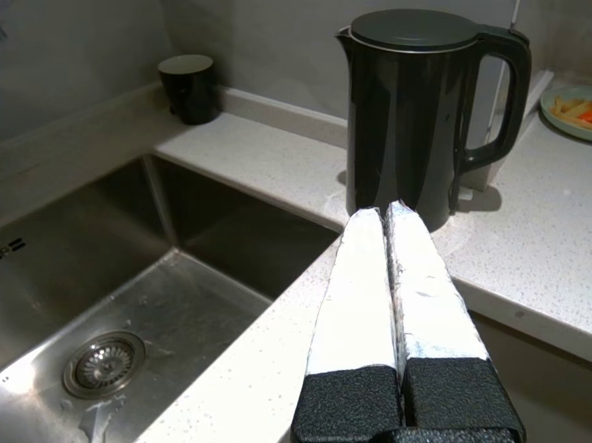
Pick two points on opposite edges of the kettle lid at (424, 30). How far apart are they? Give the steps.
Physical span: about 12.7 cm
Edges: (351, 30), (479, 30)
Span in pixels = 479 - 351 = 128 px
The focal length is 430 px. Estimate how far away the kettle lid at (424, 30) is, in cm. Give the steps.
Depth = focal length * physical span / span in pixels = 430 * 12.7 / 128 = 42.7 cm
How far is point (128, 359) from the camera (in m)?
0.656
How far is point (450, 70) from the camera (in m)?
0.410
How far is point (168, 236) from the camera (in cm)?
80.1
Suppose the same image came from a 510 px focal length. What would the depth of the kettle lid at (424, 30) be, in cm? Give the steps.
Depth = focal length * physical span / span in pixels = 510 * 12.7 / 128 = 50.6 cm
